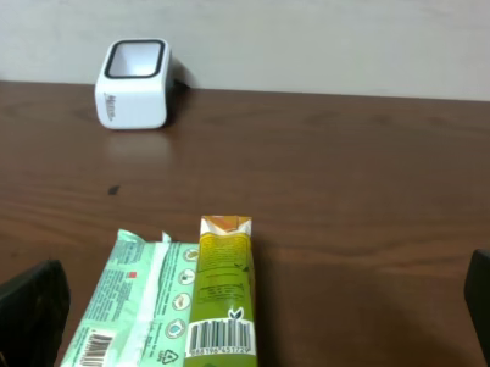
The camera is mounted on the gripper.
Question: wrist camera: gripper needs up or down to point at the green packet near (129, 335)?
Answer: The answer is down.

Question: The green packet near (129, 335) — how far ahead of the fingertips along the approach axis?
Answer: About 9.8 centimeters, forward only.

Question: For the green packet near (129, 335), what's the left/right correction for the gripper?
Answer: 8.0 centimeters left, roughly.

